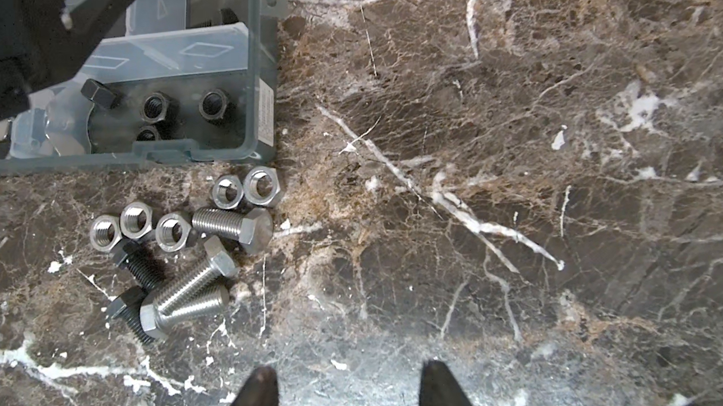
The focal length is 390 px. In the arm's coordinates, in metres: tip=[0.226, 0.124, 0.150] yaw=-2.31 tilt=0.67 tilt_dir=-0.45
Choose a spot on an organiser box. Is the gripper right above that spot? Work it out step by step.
Organiser box: pixel (267, 21)
Going straight down, the gripper lands at: (399, 296)
Offset right in the image: about -0.074 m
Offset up in the image: about 0.157 m
Image right, in the arm's axes = (cos(yaw), sin(yaw)) = (cos(-2.31), sin(-2.31)) = (-0.674, -0.739)
Image up, in the arm's axes = (-sin(yaw), cos(yaw)) = (0.739, -0.674)
Move = offset right * image right + offset up * image up = -0.074 * (-0.674, -0.739) + 0.157 * (0.739, -0.674) = (0.166, -0.051) m
Target = tip + move = (0.226, 0.124) + (0.166, -0.051) = (0.392, 0.073) m
Distance to move = sqrt(0.166^2 + (-0.051)^2) = 0.174 m
Lined up (within 0.02 m)? 0.174 >= 0.02, so no
